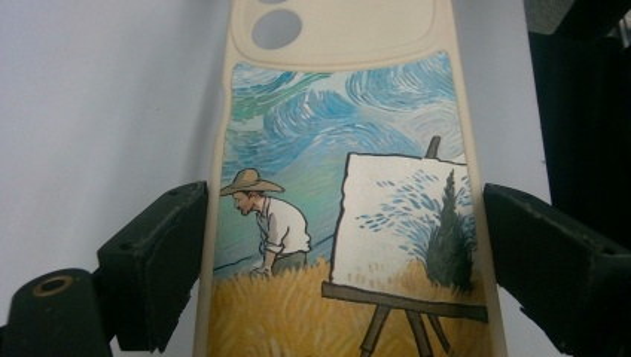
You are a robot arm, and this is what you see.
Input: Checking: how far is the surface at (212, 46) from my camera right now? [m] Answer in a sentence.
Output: As far as I can tell, the surface at (212, 46) is 0.231 m from the camera.
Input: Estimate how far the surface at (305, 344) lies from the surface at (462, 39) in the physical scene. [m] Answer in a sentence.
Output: From the surface at (462, 39) to the surface at (305, 344) it is 0.252 m.
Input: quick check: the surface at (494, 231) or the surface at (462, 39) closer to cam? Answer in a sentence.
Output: Of the surface at (494, 231) and the surface at (462, 39), the camera is closer to the surface at (494, 231).
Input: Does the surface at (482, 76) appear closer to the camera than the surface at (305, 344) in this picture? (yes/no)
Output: no
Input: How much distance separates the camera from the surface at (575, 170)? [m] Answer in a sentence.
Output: The surface at (575, 170) sits 0.261 m from the camera.
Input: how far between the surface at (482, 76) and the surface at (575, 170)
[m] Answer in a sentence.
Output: The distance from the surface at (482, 76) to the surface at (575, 170) is 0.115 m.
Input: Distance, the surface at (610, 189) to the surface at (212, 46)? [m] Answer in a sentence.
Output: Going straight from the surface at (610, 189) to the surface at (212, 46) covers 0.322 m.
